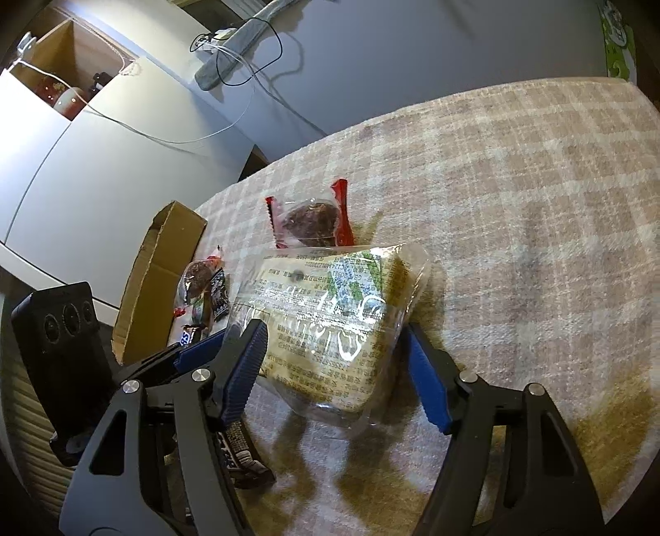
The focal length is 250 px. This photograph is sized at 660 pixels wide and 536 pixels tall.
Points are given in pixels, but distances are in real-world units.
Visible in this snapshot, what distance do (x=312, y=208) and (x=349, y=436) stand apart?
0.144 m

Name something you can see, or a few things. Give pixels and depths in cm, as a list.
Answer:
- cardboard box (160, 275): 29.3 cm

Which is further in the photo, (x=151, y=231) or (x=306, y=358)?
(x=151, y=231)

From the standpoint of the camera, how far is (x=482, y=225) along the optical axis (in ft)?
0.412

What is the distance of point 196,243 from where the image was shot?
1.135 ft

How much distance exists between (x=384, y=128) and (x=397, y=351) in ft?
0.622

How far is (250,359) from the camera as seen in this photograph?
3.66 inches

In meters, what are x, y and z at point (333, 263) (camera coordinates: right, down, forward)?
(0.001, 0.001, 0.135)

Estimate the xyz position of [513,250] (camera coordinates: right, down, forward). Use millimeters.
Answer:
(96, -6, 109)

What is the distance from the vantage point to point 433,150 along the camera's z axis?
166 mm

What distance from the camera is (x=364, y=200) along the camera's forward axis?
186mm

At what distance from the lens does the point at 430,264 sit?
135mm

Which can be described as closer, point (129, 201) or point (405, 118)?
point (405, 118)

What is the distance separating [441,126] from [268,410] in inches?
10.00

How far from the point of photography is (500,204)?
0.122 m

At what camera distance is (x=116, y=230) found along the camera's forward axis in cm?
40.2

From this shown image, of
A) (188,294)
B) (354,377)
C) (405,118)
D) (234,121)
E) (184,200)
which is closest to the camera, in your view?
(354,377)

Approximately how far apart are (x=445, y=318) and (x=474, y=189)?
82 mm
